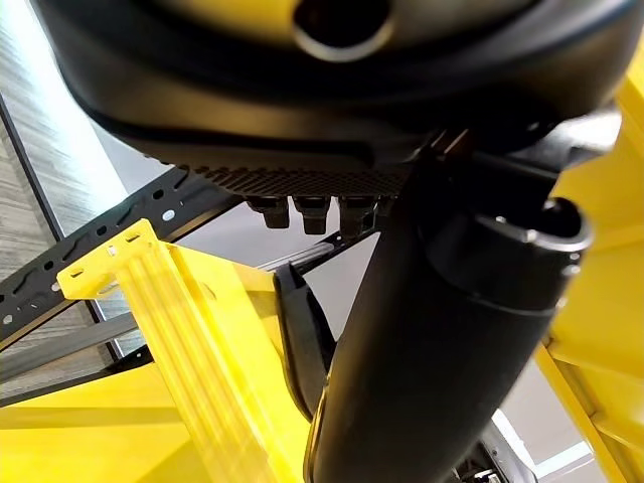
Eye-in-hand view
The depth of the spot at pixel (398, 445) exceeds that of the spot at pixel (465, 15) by 3 centimetres.
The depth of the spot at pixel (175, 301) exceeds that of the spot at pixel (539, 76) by 18 centimetres.
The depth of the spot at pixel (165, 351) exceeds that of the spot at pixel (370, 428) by 15 centimetres.
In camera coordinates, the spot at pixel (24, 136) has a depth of 83 centimetres.
